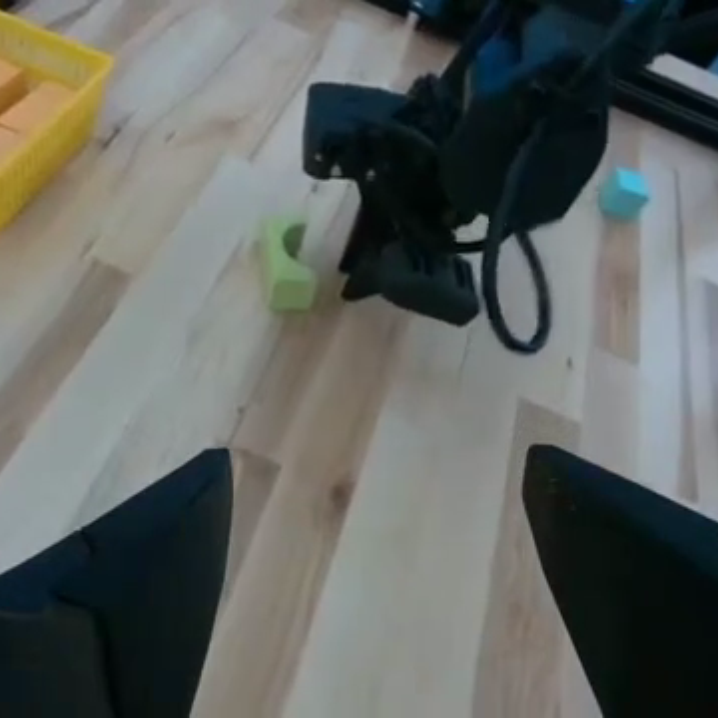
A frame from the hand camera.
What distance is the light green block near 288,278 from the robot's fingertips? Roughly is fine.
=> 12 in
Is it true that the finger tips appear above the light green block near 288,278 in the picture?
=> no
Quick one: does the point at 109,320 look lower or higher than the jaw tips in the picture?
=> higher
